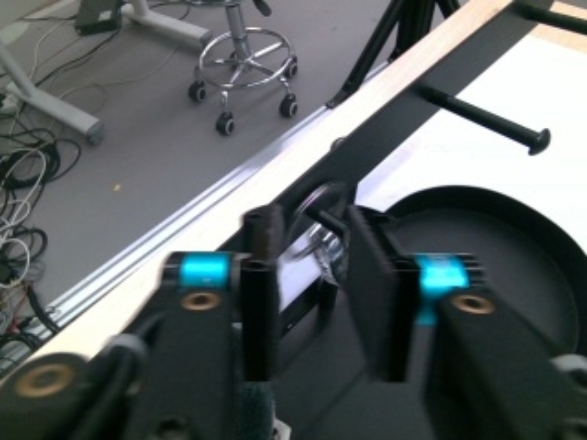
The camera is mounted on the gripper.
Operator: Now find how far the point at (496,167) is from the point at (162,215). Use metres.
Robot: 0.975 meters
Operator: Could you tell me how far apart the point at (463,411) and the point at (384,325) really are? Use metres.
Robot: 0.021 meters
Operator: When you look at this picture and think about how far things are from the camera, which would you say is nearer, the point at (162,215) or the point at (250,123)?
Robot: the point at (162,215)
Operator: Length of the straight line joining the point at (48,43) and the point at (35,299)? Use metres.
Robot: 1.292 meters
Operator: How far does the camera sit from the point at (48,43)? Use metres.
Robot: 1.709 meters
